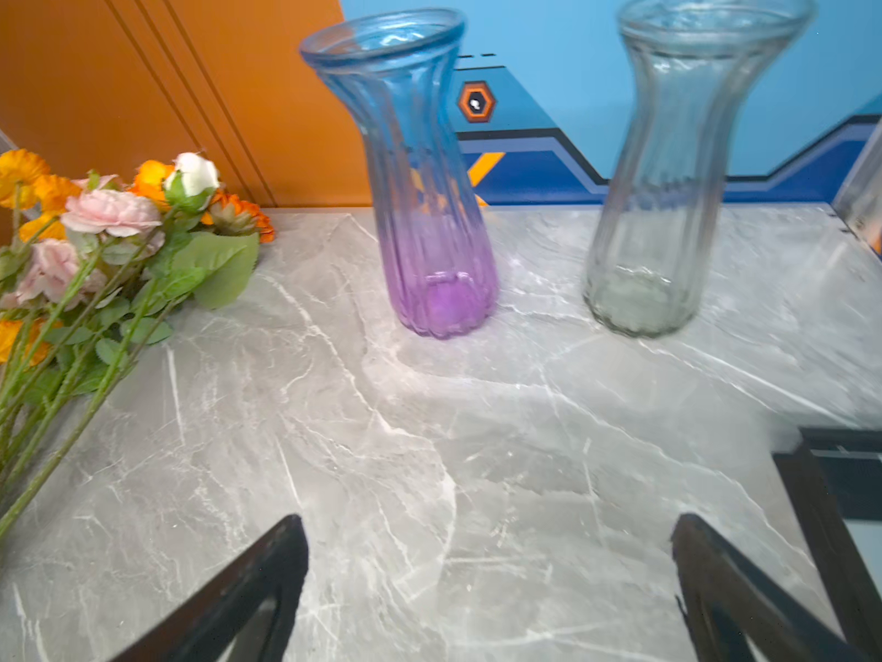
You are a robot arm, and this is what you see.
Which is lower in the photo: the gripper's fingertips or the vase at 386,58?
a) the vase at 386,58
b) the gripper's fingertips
b)
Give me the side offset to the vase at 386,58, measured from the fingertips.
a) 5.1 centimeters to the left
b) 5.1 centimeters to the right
a)
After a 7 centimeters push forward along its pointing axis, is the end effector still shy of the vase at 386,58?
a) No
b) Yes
b)
